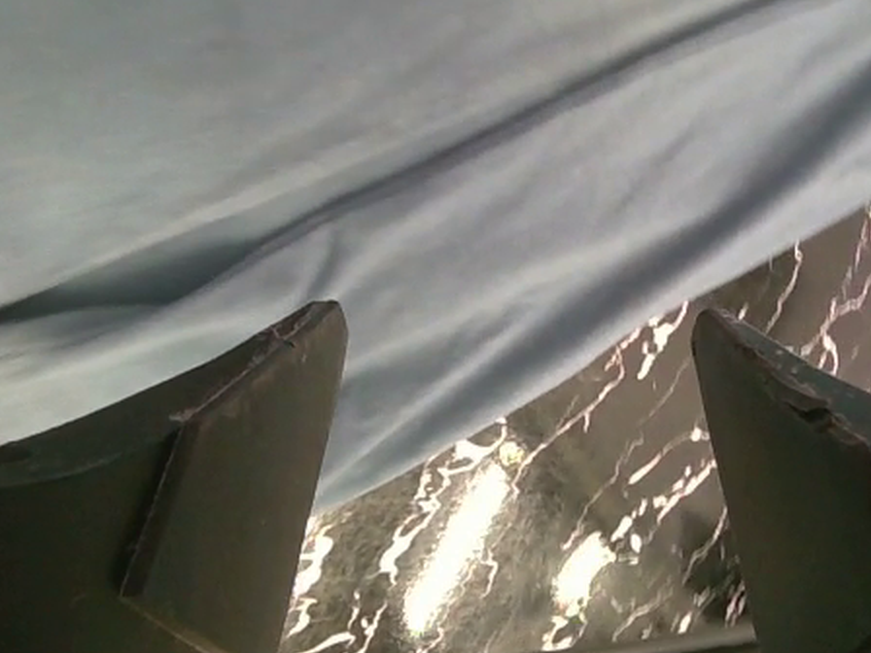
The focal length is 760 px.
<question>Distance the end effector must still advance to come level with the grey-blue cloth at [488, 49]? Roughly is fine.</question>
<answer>The forward offset of the grey-blue cloth at [488, 49] from the gripper's fingertips along the gripper's axis is 0.09 m.</answer>
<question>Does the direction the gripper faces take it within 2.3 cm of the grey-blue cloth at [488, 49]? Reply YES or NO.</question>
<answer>YES.</answer>
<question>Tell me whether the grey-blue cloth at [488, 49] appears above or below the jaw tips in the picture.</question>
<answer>The grey-blue cloth at [488, 49] appears above the jaw tips in the picture.</answer>
